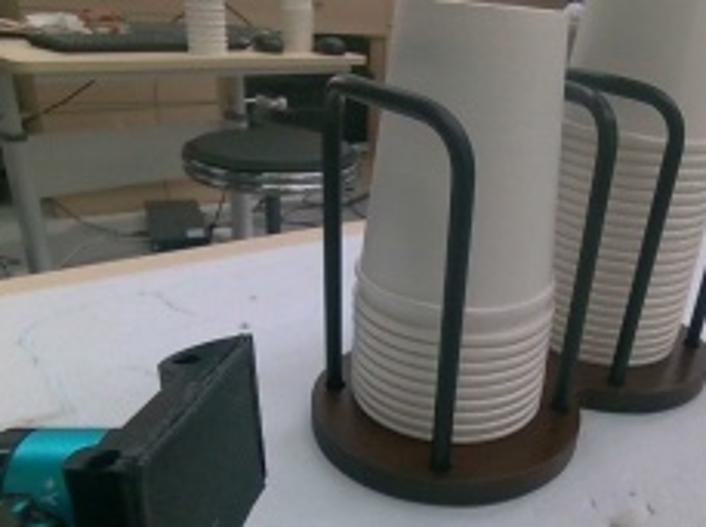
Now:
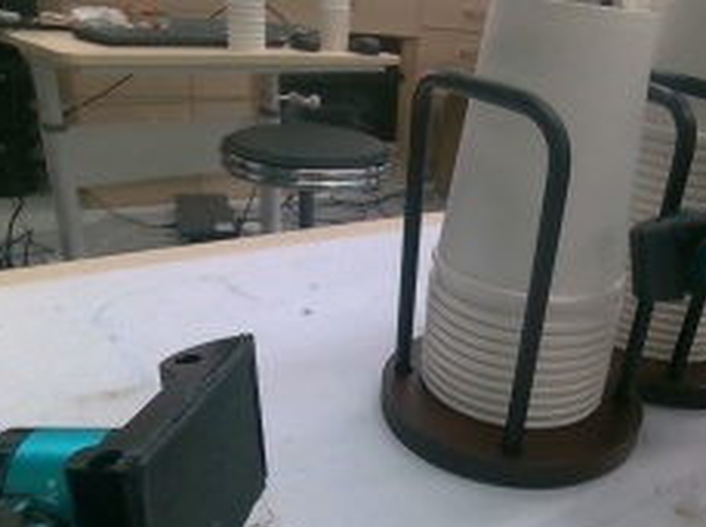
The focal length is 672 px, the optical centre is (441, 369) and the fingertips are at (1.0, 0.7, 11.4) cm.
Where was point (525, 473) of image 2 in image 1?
[455, 490]
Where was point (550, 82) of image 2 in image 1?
[458, 87]
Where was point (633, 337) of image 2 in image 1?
[568, 343]
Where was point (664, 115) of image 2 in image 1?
[585, 115]
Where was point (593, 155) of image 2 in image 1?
[508, 160]
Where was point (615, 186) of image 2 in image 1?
[533, 190]
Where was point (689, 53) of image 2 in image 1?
[613, 51]
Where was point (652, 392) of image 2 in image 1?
[593, 399]
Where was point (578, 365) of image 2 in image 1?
[507, 376]
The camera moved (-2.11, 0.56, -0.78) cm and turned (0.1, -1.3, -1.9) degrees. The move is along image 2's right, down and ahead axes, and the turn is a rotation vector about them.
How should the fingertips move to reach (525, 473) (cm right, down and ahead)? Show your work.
Same point in image 1: (455, 490)
Lens distortion: small
With the camera's turn undone = (455, 490) rotated by (-0.1, 1.3, 1.9) degrees = (466, 492)
Parallax in x = 466 - 525 = -59 px
Pixels from centre = 466 - 441 = 25 px
Depth = (focal length × move right - pixels from centre × move ahead) / parallax = (672 × (-2.11) - 25 × (-0.78)) / (-59) = (-1417.92 - (-19.5)) / (-59) = -1398.42 / (-59) = 23.7 cm
Right of the camera = (x - centre x) × depth / focal length = (525 - 441) × 23.7 / 672 = 3.0 cm
Down from the camera = (y - centre y) × depth / focal length = (473 - 369) × 23.7 / 672 = 3.7 cm
From the fingertips = (right, down, depth) - fingertips = (3.0, 3.7, 23.7) - (1.0, 0.7, 11.4) = (2.0, 3.0, 12.3) cm
Between the fingers? no
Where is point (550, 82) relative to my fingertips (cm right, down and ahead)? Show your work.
Same point in image 1: (458, 87)
Lens distortion: small
With the camera's turn undone = (458, 87) rotated by (-0.1, 1.3, 1.9) degrees = (483, 89)
Parallax in x = 483 - 550 = -67 px
Pixels from centre = 483 - 441 = 42 px
Depth = (focal length × move right - pixels from centre × move ahead) / parallax = (672 × (-2.11) - 42 × (-0.78)) / (-67) = (-1417.92 - (-32.76)) / (-67) = -1385.16 / (-67) = 20.7 cm
Right of the camera = (x - centre x) × depth / focal length = (550 - 441) × 20.7 / 672 = 3.4 cm
Down from the camera = (y - centre y) × depth / focal length = (82 - 369) × 20.7 / 672 = -8.8 cm
From the fingertips = (right, down, depth) - fingertips = (3.4, -8.8, 20.7) - (1.0, 0.7, 11.4) = (2.4, -9.5, 9.3) cm
Between the fingers? no
